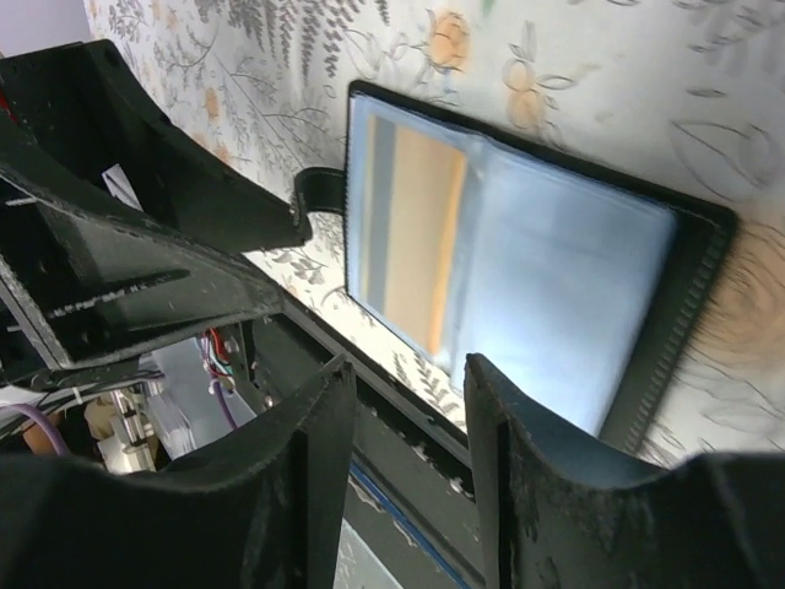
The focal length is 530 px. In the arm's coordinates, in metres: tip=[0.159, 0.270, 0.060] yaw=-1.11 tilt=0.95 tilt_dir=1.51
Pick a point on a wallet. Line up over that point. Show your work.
Wallet: at (531, 260)
Where the gripper would land: (518, 315)
Error right in the picture ≈ 0.004 m
Error up in the picture ≈ 0.021 m
Picture right, in the arm's axes = (cos(yaw), sin(yaw)) = (cos(-1.11), sin(-1.11)) = (0.445, -0.896)
Picture up, in the arm's axes = (-sin(yaw), cos(yaw)) = (0.896, 0.445)
Move = error right · picture right + error up · picture up = 0.004 · (0.445, -0.896) + 0.021 · (0.896, 0.445) = (0.021, 0.006) m
New position = tip + move = (0.159, 0.270) + (0.021, 0.006) = (0.180, 0.276) m
Distance to move = √(0.021² + 0.006²) = 0.022 m
Lined up before moving (within 0.02 m)? 0.022 ≥ 0.02, so no
